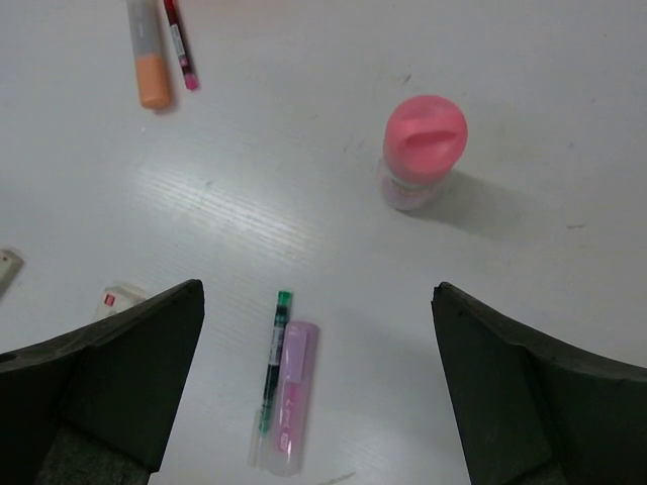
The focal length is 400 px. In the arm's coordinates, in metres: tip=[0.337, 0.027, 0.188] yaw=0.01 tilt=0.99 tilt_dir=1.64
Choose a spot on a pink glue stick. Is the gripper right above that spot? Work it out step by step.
Pink glue stick: at (426, 138)
Where the gripper would land: (349, 288)
Offset right in the image ≈ 0.048 m
Offset up in the image ≈ 0.073 m
Image right, in the arm's axes = (cos(yaw), sin(yaw)) = (cos(0.01), sin(0.01)) = (1.000, 0.010)
Image up, in the arm's axes = (-sin(yaw), cos(yaw)) = (-0.010, 1.000)
Move = offset right × image right + offset up × image up = 0.048 × (1.000, 0.010) + 0.073 × (-0.010, 1.000) = (0.047, 0.073) m
New position = tip + move = (0.337, 0.027) + (0.047, 0.073) = (0.384, 0.100) m
Length of the move = √(0.047² + 0.073²) = 0.087 m
Lined up (within 0.02 m)? 0.087 ≥ 0.02, so no
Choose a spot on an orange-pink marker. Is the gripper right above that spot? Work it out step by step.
Orange-pink marker: at (143, 15)
Where the gripper would land: (349, 288)
Offset right in the image ≈ -0.179 m
Offset up in the image ≈ 0.239 m
Image right, in the arm's axes = (cos(yaw), sin(yaw)) = (cos(0.01), sin(0.01)) = (1.000, 0.010)
Image up, in the arm's axes = (-sin(yaw), cos(yaw)) = (-0.010, 1.000)
Move = offset right × image right + offset up × image up = -0.179 × (1.000, 0.010) + 0.239 × (-0.010, 1.000) = (-0.181, 0.237) m
New position = tip + move = (0.337, 0.027) + (-0.181, 0.237) = (0.156, 0.264) m
Length of the move = √((-0.181)² + 0.237²) = 0.298 m
Lined up (within 0.02 m)? 0.298 ≥ 0.02, so no
